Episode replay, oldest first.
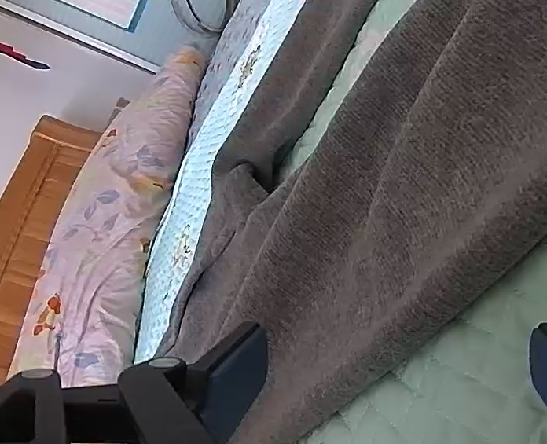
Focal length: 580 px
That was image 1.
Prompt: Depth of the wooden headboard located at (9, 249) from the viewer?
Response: 173.6 centimetres

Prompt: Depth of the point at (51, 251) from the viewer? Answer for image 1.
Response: 141.1 centimetres

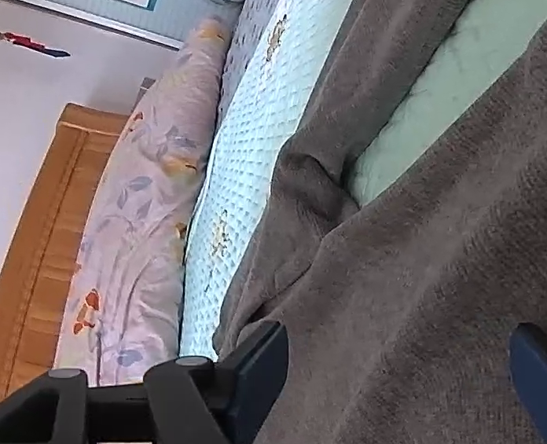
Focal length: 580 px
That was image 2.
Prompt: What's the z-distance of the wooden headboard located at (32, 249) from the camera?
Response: 173.4 centimetres

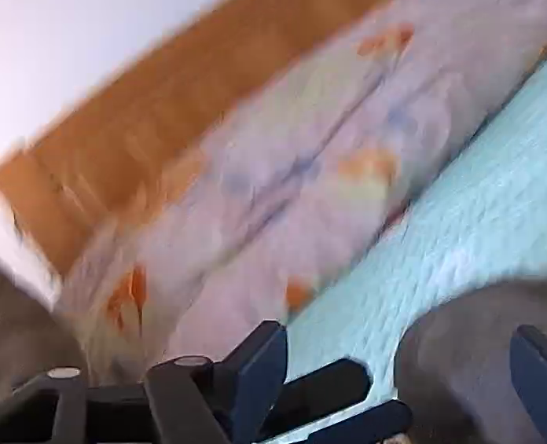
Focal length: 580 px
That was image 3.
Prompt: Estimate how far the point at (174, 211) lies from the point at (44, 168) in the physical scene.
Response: 49.8 centimetres

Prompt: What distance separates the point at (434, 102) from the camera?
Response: 80.6 centimetres

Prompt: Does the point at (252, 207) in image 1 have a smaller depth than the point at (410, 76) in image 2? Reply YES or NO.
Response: NO

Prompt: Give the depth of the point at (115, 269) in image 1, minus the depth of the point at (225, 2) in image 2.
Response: -143.9 centimetres

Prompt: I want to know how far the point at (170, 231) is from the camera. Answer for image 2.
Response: 124.9 centimetres

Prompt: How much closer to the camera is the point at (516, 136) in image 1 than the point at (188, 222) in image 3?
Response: 70.2 centimetres

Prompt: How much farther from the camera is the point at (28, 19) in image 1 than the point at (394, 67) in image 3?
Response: 180.8 centimetres

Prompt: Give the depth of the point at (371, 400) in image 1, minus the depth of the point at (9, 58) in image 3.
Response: -115.5 centimetres

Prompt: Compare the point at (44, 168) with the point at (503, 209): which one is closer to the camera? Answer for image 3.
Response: the point at (503, 209)

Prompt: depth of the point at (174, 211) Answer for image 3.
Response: 91.0 centimetres

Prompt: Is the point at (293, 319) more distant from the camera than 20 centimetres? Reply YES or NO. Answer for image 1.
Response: YES

